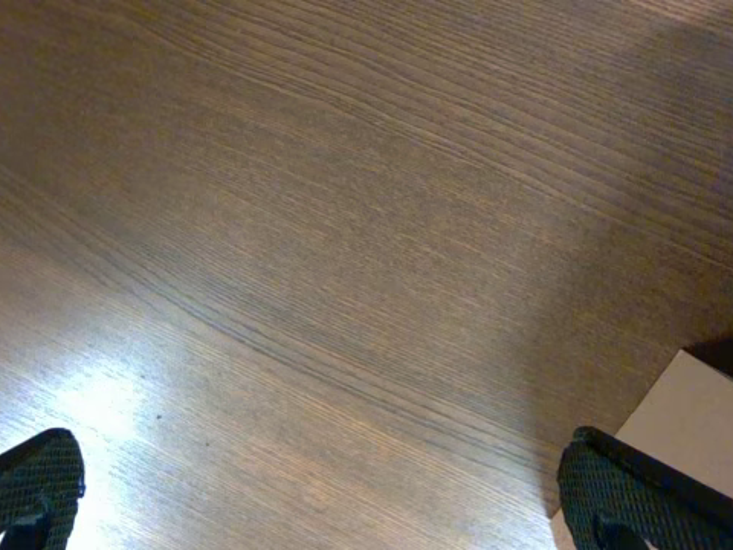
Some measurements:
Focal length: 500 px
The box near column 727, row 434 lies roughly twenty-one centimetres from the fingertips.
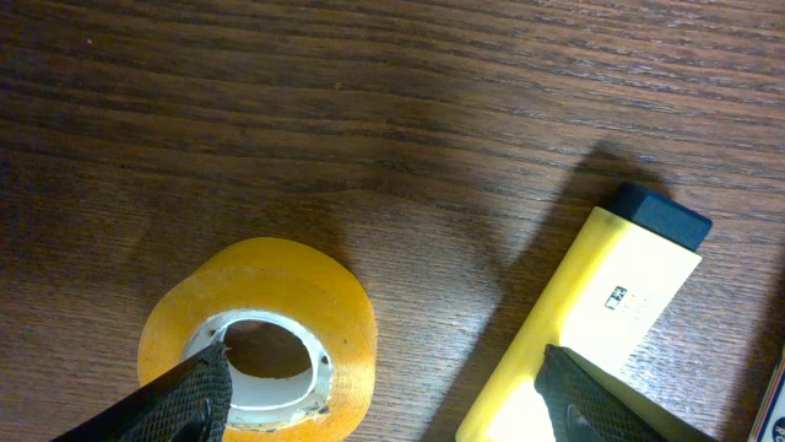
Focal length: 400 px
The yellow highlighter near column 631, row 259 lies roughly six centimetres from the fingertips.
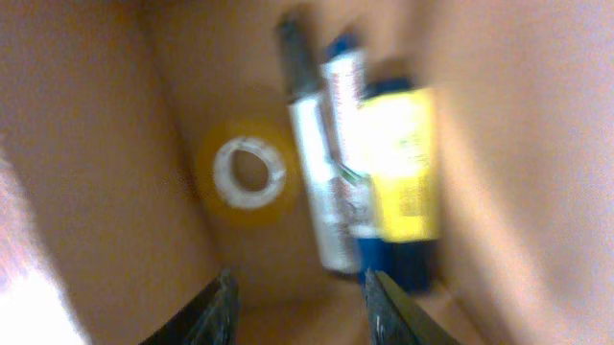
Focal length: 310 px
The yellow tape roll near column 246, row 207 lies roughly eight centimetres from the fingertips.
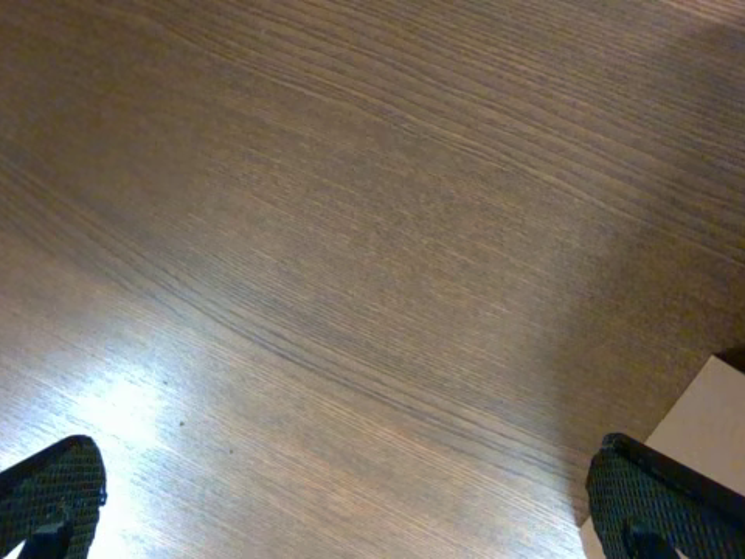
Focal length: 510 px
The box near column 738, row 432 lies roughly twenty-two centimetres from the fingertips.
